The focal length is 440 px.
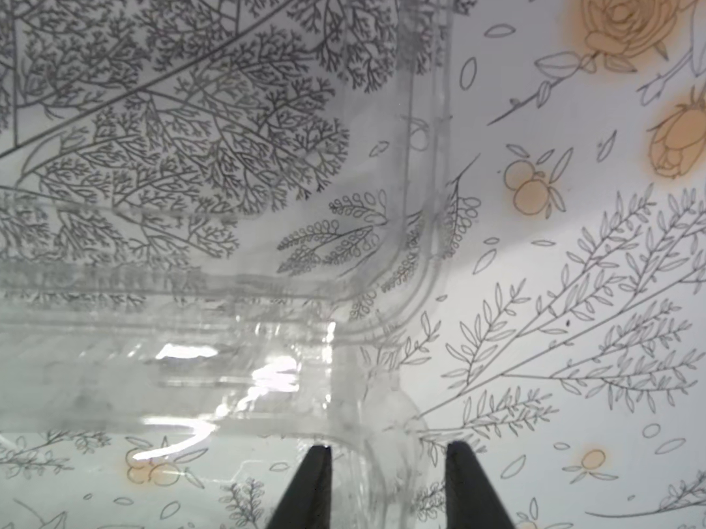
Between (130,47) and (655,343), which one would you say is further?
(655,343)

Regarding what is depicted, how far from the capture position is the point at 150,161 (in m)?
0.117

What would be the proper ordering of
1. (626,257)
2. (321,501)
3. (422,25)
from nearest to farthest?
(321,501) → (422,25) → (626,257)

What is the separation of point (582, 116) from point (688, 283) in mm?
65

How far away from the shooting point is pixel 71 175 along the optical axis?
11.8 cm

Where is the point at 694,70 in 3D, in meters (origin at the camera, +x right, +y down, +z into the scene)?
(0.094, -0.050, 0.110)

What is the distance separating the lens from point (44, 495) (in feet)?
0.517

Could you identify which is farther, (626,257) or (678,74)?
(626,257)

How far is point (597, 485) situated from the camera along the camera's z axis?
16.5cm

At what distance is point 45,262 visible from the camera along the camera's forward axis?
4.99 inches

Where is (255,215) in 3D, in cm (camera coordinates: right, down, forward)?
(-2.6, -1.3, 12.3)

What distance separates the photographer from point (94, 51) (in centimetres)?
10.6

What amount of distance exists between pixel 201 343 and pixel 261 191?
4.8 cm

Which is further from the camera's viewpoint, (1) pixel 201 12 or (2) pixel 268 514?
(2) pixel 268 514

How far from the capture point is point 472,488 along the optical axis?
0.083m

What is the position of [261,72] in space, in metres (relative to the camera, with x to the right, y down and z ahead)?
(-0.023, -0.046, 0.109)

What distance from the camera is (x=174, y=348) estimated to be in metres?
0.138

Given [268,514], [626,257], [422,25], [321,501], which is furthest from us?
[268,514]

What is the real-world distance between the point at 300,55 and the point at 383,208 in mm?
44

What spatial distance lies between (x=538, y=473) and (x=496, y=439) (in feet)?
0.076

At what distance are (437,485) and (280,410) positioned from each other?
0.206 ft

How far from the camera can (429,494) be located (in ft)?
0.536

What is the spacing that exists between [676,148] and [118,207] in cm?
15.7
